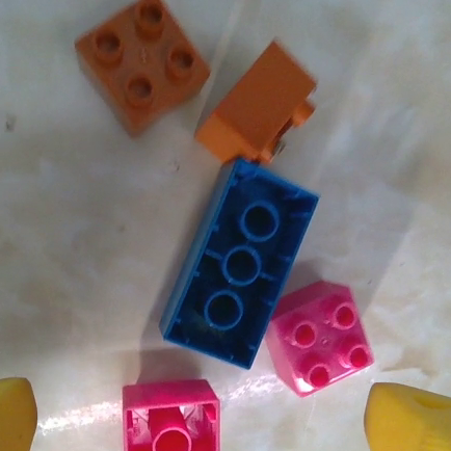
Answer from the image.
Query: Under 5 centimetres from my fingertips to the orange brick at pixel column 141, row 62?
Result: No
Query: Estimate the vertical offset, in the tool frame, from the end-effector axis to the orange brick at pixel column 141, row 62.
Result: Up by 6.9 centimetres
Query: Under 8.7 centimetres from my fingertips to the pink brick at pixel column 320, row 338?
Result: Yes
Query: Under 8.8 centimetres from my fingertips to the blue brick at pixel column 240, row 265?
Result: Yes
